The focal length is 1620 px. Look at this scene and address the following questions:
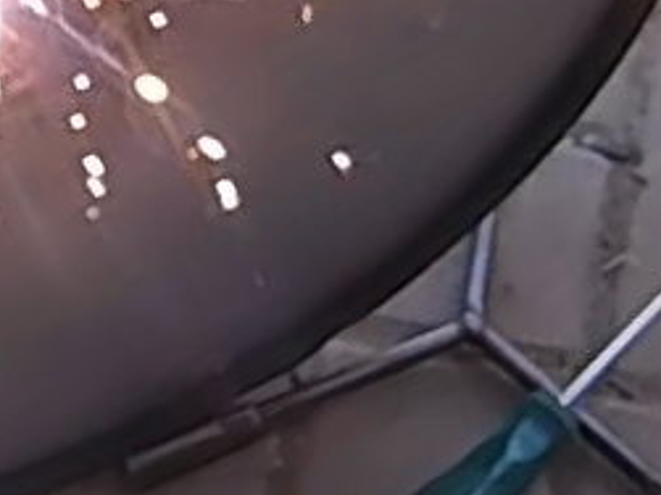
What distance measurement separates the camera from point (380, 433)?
579mm

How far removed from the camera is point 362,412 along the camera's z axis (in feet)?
1.91

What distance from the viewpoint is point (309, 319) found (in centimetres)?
57.7

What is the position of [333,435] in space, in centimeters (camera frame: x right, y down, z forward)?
(0.1, 6.8, 58.0)

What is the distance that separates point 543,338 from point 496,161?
0.09 m

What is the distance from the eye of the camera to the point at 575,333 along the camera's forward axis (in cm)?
60.2

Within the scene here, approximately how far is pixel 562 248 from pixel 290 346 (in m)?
0.11

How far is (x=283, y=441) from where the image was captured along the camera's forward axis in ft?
1.90

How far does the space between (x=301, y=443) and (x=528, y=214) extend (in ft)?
0.42

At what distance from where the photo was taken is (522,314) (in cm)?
60.6

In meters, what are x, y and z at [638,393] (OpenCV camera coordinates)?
(0.112, 0.053, 0.589)

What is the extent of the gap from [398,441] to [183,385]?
0.261ft

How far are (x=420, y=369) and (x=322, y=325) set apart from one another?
0.04m

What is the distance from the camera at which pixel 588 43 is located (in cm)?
51.3

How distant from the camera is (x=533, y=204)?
623 mm

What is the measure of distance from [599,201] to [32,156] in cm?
24.1

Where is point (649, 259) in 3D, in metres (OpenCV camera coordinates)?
(0.121, 0.005, 0.612)

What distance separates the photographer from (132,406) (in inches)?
22.38
